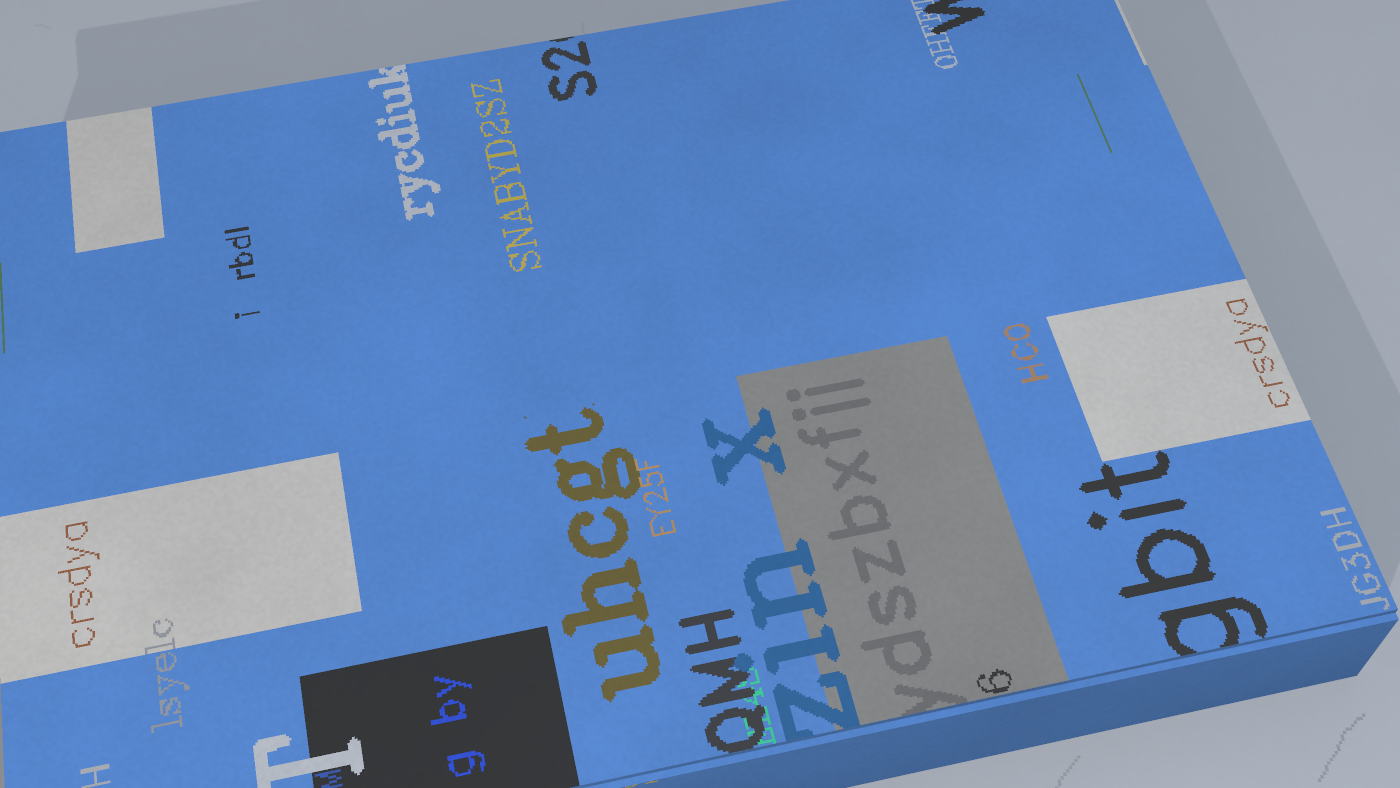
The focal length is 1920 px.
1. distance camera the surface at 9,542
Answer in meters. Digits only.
0.255
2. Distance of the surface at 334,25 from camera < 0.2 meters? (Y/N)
N
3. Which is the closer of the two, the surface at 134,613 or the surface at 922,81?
surface at 134,613
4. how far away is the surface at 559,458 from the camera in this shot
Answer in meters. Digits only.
0.262
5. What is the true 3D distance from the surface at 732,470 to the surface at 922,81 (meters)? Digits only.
0.076
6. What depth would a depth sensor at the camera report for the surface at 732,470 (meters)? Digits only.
0.261
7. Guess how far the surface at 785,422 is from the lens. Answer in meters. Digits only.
0.265
